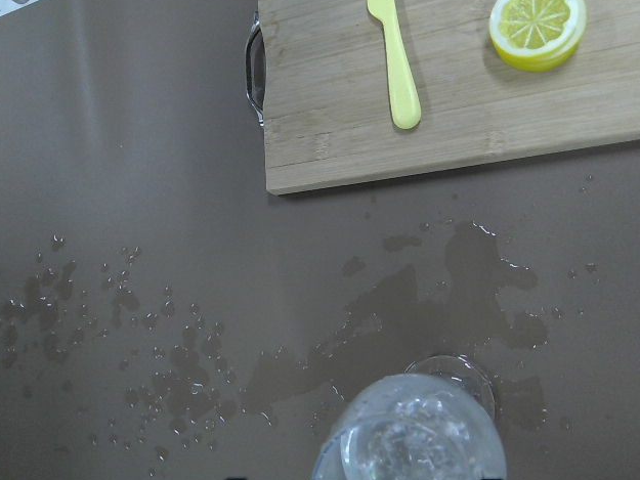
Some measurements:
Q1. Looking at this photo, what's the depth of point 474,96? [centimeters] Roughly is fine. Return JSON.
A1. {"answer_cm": 36}

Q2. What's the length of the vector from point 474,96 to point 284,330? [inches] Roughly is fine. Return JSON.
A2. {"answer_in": 10}

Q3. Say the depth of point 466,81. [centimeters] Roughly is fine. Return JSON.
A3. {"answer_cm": 37}

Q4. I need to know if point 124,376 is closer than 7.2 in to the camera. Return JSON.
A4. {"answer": false}

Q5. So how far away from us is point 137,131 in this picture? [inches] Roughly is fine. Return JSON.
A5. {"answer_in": 19}

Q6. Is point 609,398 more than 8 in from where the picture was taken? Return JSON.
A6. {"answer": true}

